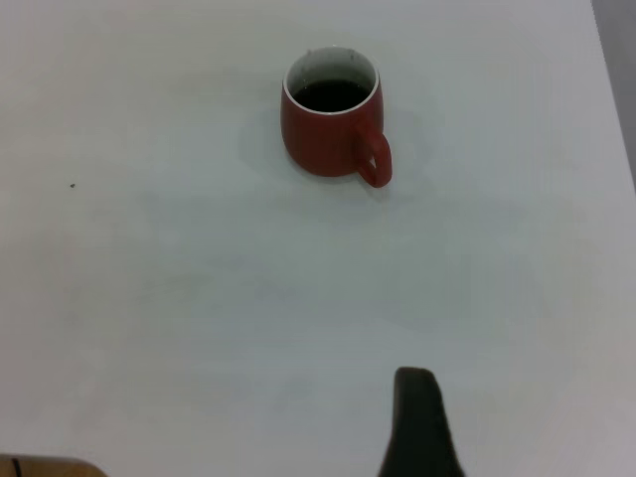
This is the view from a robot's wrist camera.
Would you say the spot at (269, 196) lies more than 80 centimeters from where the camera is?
no
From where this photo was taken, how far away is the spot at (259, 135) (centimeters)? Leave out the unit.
58.9
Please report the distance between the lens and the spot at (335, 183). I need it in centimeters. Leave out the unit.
56.2
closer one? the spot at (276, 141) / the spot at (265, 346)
spot at (265, 346)
